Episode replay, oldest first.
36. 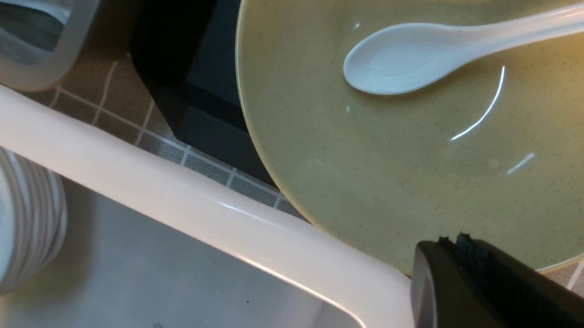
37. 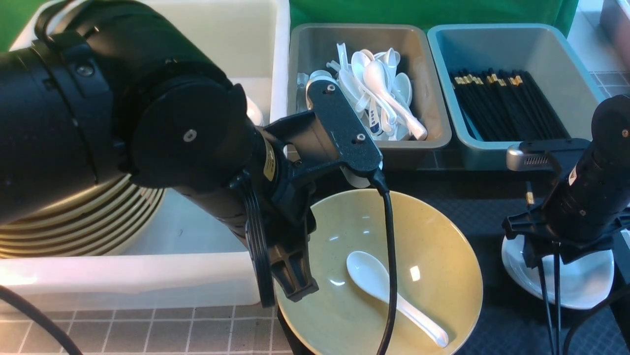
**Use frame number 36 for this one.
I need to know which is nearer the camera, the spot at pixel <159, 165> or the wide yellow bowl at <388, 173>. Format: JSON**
{"estimate": "spot at pixel <159, 165>"}

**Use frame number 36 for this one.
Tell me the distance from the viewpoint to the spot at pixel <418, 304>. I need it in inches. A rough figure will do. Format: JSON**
{"estimate_in": 4}

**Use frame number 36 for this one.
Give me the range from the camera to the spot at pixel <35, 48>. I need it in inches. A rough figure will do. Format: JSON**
{"estimate_in": 13}

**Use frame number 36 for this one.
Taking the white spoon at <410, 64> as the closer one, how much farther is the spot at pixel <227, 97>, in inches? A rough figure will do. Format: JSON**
{"estimate_in": 2}

